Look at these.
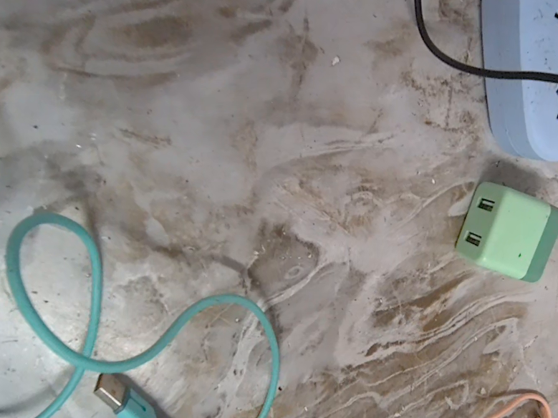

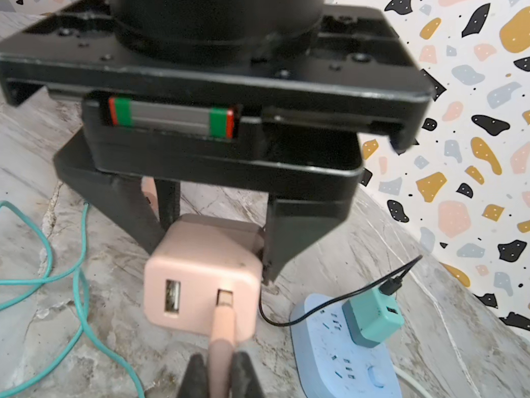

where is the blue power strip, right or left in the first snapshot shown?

right

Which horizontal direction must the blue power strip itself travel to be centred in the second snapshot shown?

left

